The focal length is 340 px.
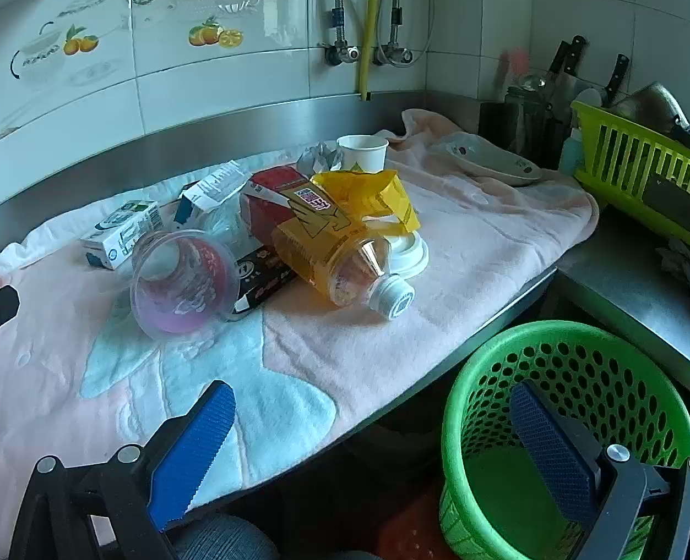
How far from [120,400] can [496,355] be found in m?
0.321

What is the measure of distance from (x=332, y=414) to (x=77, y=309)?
1.021 feet

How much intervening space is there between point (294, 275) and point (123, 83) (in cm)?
46.5

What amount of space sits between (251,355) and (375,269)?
0.114 metres

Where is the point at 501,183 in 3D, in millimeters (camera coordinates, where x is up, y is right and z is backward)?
(149, 236, -462)

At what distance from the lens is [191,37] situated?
42.5 cm

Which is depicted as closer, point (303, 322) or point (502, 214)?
point (303, 322)

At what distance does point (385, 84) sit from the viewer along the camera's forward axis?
68.2 cm

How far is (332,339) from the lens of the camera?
0.245m

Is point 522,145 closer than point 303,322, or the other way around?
point 303,322

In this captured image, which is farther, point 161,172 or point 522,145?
point 522,145

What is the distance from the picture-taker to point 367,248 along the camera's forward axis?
24.6 centimetres

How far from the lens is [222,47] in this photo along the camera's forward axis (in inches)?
18.33

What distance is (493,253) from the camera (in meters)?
0.325

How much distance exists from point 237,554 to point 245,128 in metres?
0.635

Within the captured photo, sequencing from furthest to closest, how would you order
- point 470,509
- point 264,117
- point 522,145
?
1. point 522,145
2. point 264,117
3. point 470,509

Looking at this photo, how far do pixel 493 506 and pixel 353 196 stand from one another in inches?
17.27

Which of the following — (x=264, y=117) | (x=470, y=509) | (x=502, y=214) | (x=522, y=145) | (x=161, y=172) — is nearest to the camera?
(x=470, y=509)

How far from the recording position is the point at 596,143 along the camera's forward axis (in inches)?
15.57

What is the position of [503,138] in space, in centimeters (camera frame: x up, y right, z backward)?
(32.5, 35.4, -66.3)

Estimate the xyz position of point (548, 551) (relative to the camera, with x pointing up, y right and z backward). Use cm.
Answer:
(-35.3, 25.6, -26.9)

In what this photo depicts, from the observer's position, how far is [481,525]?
0.163 meters

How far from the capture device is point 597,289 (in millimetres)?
299
